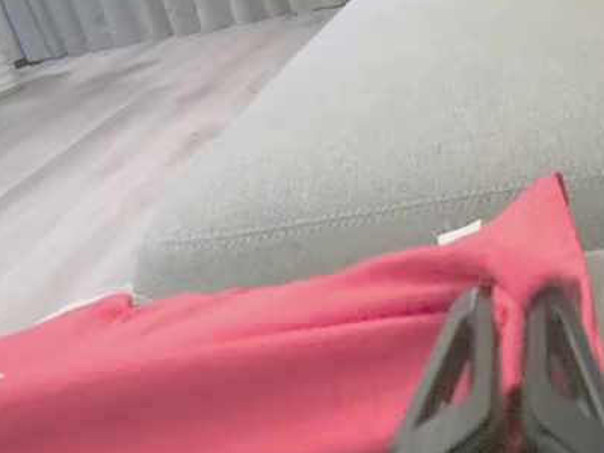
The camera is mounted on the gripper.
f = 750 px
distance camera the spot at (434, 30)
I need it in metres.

The camera is 0.852 metres from the spot at (434, 30).

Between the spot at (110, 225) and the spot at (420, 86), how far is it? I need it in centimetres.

~114.1 centimetres

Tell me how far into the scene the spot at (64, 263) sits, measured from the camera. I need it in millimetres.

The camera is 1569 millimetres from the spot at (64, 263).

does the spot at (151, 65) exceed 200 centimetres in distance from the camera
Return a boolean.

true

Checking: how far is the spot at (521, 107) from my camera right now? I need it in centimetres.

Somewhere near 57.6 centimetres.

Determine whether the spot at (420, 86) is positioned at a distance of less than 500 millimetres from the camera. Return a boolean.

false

